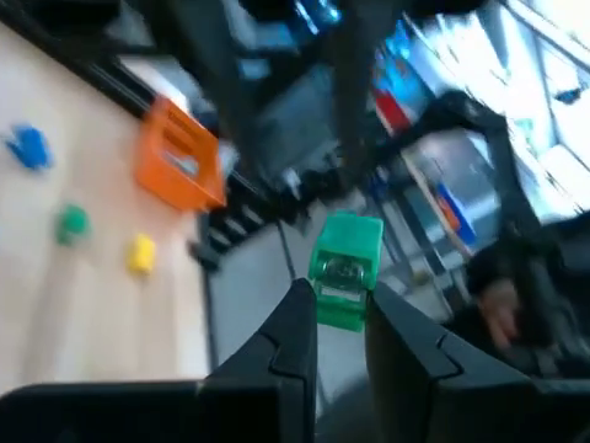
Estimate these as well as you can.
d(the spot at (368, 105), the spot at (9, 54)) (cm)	48.3
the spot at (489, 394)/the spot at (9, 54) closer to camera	spot at (489, 394)
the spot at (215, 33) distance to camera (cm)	11.8
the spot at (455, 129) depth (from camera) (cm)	67.7
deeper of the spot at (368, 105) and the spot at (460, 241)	spot at (460, 241)
